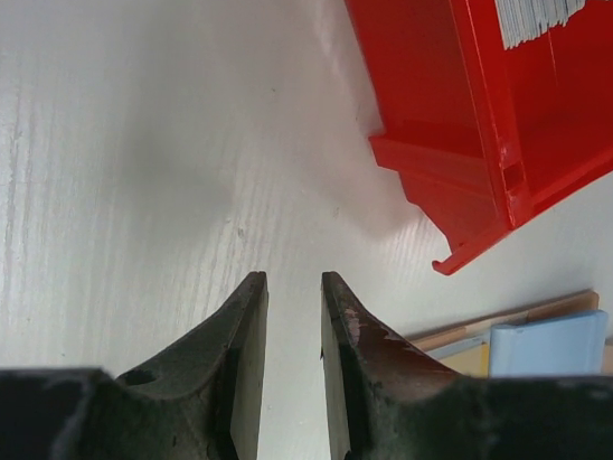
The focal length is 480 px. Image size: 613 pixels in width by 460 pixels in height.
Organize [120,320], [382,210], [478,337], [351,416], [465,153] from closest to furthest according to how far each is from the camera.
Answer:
[351,416], [465,153], [120,320], [382,210], [478,337]

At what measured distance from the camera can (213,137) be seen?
18.2 centimetres

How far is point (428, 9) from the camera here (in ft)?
0.460

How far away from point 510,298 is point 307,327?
0.403 ft

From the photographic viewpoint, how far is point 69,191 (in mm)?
168

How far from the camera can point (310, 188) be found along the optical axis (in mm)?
204

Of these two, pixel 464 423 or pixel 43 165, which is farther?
pixel 43 165

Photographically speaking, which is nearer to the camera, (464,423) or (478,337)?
(464,423)

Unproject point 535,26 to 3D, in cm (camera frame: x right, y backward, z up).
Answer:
(6.8, -14.3, 6.1)

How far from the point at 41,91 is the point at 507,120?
0.147 m

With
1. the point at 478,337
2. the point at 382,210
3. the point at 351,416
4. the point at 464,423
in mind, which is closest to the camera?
the point at 464,423

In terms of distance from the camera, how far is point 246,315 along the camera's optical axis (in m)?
0.105

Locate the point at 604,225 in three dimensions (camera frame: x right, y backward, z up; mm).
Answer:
(175, -284, 3)

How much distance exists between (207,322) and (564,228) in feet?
0.781

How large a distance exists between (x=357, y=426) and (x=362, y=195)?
0.153 meters

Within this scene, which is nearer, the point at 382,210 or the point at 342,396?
the point at 342,396

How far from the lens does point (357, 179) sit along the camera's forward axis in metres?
0.212

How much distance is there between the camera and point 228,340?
9.1cm

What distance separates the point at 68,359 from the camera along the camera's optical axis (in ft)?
0.602

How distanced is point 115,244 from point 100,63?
2.54 inches

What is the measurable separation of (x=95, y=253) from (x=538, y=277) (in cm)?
23.0

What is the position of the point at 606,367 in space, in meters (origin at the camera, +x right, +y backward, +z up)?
(0.193, -0.312, -0.088)

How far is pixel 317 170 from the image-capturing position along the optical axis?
20.3cm
